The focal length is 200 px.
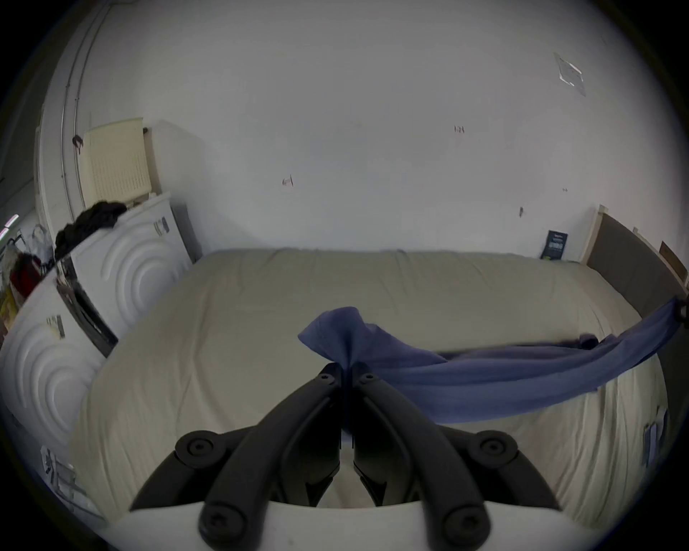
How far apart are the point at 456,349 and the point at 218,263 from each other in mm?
781

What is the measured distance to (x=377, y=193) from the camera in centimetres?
58.4

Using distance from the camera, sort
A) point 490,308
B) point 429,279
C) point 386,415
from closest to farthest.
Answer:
point 386,415 < point 490,308 < point 429,279

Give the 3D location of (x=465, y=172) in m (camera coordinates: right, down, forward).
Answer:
(0.363, -0.312, 0.491)

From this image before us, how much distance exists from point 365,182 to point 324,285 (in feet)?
1.08

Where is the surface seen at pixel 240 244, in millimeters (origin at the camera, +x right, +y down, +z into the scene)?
(-437, -134, 778)

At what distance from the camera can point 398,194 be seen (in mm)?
573

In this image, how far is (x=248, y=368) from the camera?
1.096ft

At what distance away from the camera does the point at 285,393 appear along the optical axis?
0.975 ft

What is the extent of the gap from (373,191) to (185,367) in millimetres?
677

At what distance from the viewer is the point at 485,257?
0.60 meters

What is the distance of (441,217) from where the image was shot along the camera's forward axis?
586mm

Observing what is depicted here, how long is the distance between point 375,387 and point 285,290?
470 mm

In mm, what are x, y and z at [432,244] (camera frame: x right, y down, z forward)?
(296, -107, 642)

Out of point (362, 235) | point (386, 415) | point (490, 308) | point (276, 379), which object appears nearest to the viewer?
point (386, 415)

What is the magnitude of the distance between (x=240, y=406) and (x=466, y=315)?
49.6 centimetres

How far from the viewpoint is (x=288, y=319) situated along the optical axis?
1.433 ft

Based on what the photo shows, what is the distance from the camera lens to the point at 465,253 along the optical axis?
2.067ft

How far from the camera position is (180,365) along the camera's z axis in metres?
0.32

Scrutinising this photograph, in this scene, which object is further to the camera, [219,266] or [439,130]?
[219,266]

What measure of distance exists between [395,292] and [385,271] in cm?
9.5

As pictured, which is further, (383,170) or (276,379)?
(383,170)

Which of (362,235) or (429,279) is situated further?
(362,235)
